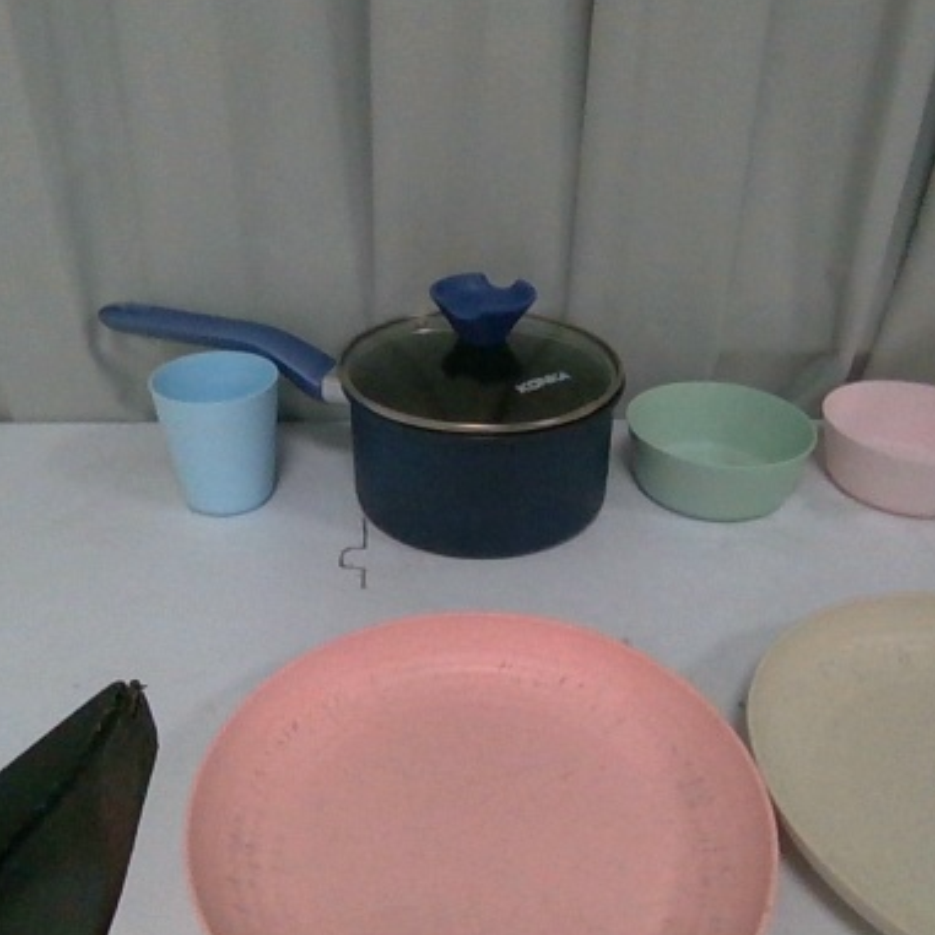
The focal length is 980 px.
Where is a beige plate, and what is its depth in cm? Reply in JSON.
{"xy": [860, 685], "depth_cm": 47.0}
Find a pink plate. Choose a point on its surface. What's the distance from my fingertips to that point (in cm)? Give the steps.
Where the fingertips would meet: pixel (526, 691), depth ≈ 10.2 cm
Pink plate: pixel (482, 838), depth ≈ 40.2 cm
Ahead = object depth − fingertip depth = 40.2 − 10.2 = 30.0 cm
Right of the fingertips ≈ 0.8 cm
Down from the fingertips ≈ 12.4 cm
Distance = √(ahead² + right² + down²) = √(30.0² + 0.8² + 12.4²) = 32.5 cm
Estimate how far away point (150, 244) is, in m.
0.62
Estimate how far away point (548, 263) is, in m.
0.65
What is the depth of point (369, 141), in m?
0.60
